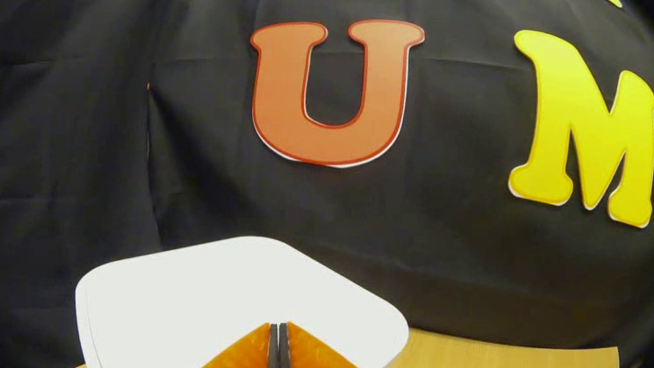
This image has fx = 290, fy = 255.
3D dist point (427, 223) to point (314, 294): 10 inches
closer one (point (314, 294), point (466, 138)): point (314, 294)
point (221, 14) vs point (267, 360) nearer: point (267, 360)
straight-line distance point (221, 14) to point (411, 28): 15 inches
